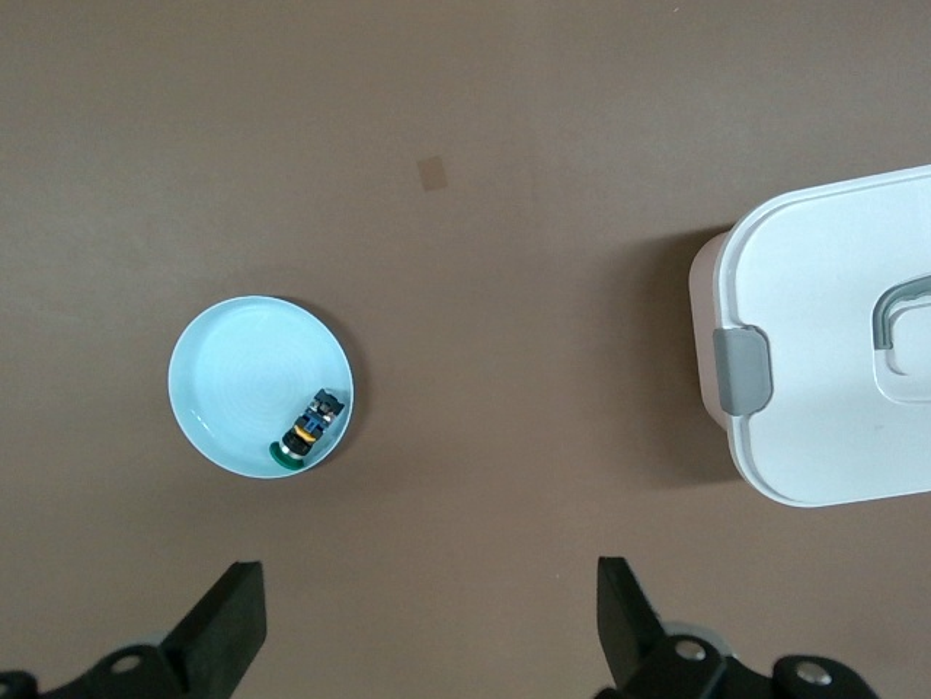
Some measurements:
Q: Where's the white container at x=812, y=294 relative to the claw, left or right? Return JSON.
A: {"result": "right"}
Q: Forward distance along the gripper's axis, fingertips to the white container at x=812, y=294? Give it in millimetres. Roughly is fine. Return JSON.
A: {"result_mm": 238}
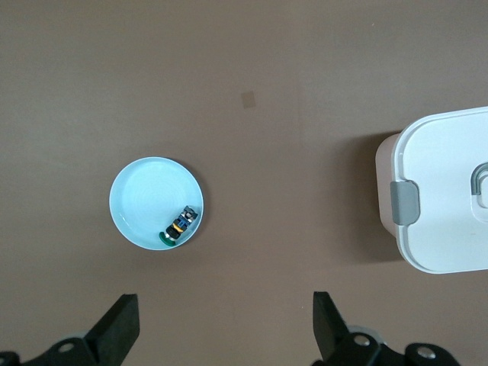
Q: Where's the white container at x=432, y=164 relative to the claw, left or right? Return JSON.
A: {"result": "right"}
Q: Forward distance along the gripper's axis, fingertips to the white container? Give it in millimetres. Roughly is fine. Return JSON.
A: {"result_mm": 257}
